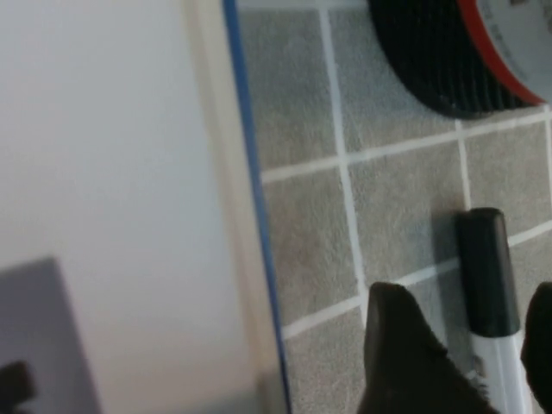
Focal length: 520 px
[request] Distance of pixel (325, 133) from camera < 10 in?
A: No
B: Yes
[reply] B
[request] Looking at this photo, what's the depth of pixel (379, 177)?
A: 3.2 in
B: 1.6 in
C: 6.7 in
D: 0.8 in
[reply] C
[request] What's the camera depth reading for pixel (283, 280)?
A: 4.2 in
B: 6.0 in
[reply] B
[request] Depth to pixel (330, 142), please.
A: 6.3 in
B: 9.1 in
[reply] A
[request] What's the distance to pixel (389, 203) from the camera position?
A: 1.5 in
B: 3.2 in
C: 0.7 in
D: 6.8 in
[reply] D
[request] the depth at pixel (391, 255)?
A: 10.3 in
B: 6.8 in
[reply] B
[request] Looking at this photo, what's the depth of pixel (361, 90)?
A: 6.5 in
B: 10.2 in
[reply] A
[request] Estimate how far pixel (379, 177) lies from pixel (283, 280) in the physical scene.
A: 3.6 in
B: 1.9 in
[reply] B
